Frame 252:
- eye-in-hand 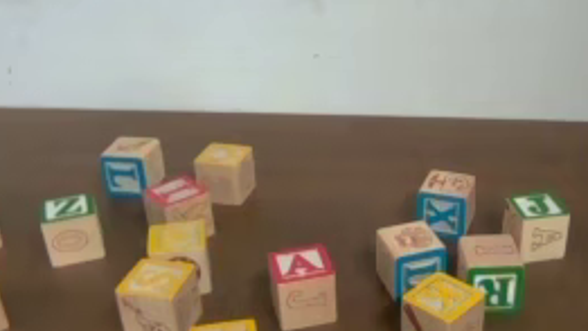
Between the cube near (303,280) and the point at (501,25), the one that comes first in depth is the cube near (303,280).
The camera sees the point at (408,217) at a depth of 47.6 centimetres.
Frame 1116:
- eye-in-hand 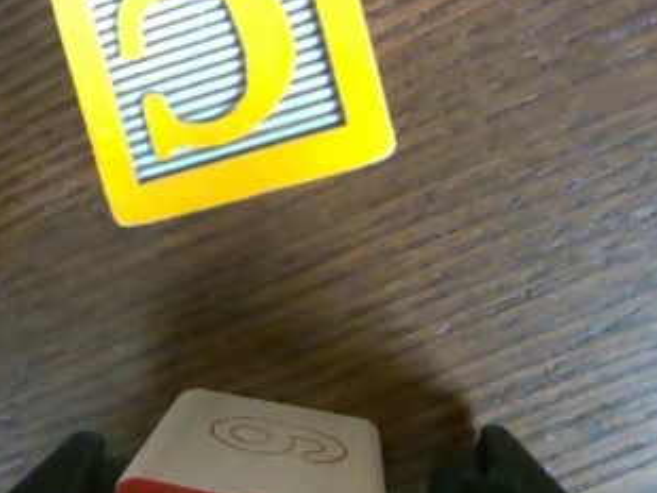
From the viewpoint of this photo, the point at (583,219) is 10.2 centimetres away.
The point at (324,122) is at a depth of 7.0 centimetres.
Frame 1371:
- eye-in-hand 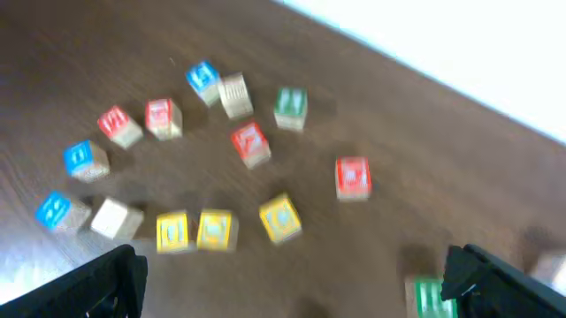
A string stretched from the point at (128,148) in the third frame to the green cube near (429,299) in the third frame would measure 34.9 centimetres.
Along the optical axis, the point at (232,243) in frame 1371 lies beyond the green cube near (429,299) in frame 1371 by 4.9 centimetres.
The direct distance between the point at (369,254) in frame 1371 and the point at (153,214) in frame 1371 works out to 23.0 centimetres.
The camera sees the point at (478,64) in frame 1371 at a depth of 28.8 centimetres.
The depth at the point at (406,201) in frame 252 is 49.5 centimetres.
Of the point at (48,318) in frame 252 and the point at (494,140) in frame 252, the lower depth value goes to the point at (48,318) in frame 252.
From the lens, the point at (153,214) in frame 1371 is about 31.3 centimetres away.
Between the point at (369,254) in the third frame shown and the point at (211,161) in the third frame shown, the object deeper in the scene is the point at (211,161) in the third frame shown.
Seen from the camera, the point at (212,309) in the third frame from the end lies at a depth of 40.2 centimetres.
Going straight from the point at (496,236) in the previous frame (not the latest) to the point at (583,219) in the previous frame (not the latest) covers 1.2 centimetres.
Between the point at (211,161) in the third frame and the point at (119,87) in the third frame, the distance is 18.1 centimetres.
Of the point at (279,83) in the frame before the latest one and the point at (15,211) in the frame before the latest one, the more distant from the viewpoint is the point at (15,211) in the frame before the latest one.
